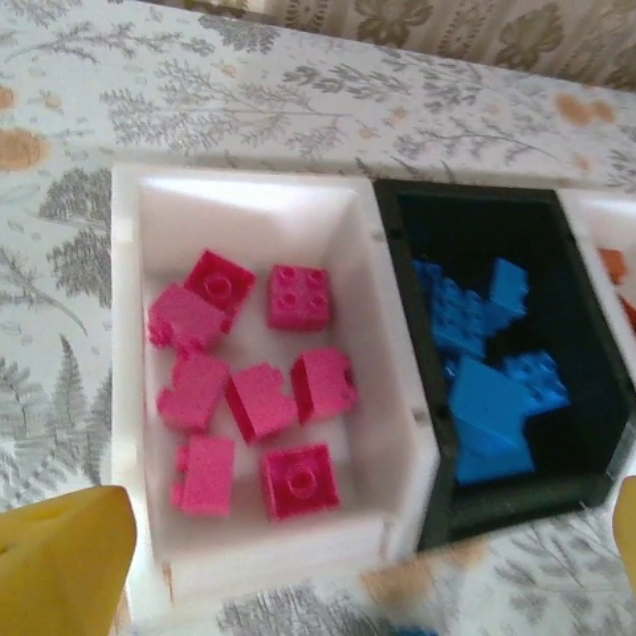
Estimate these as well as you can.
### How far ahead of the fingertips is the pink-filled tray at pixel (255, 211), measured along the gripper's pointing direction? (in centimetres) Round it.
18 centimetres

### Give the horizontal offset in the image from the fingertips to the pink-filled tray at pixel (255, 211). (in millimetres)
56 millimetres left

